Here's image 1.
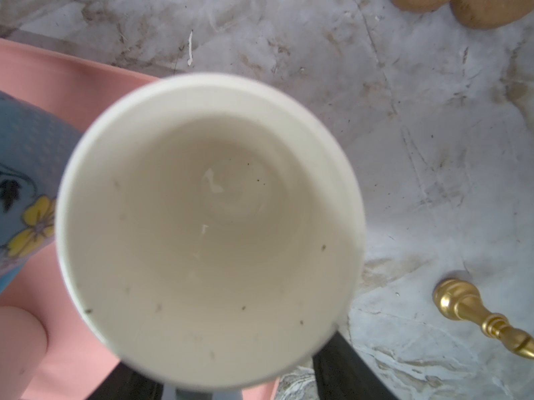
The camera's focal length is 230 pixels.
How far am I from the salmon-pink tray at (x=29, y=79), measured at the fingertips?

19.2 centimeters

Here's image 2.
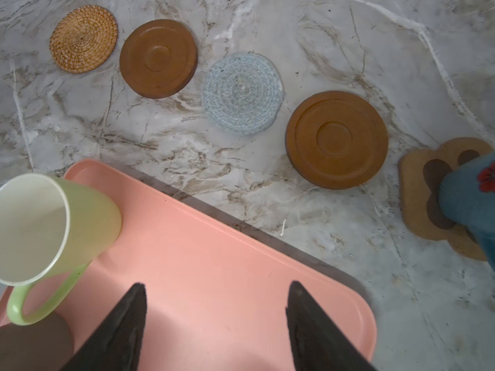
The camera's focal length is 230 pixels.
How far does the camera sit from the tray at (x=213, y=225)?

27.0 centimeters

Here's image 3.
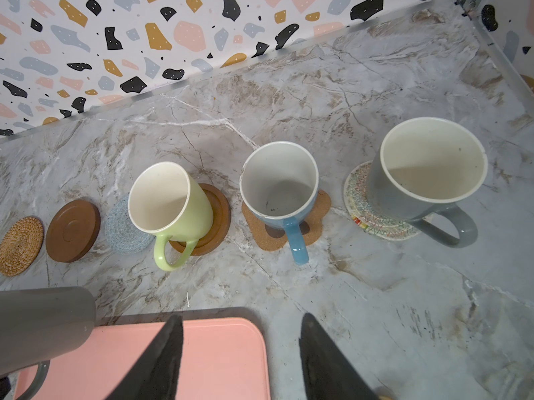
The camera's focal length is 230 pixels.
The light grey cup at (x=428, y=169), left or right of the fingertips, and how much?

21.1 centimeters right

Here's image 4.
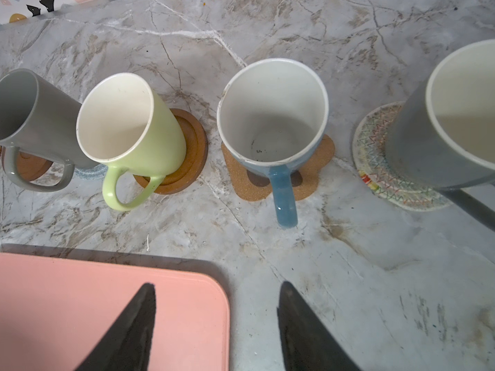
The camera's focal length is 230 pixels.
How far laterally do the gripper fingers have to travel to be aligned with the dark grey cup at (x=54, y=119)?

17.0 centimeters left

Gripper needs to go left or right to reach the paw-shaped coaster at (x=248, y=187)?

right

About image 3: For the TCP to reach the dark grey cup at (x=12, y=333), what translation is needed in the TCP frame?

21.6 centimeters left, 11.7 centimeters down, 7.8 centimeters forward

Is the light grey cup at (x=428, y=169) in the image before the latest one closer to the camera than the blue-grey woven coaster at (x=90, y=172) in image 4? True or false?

true

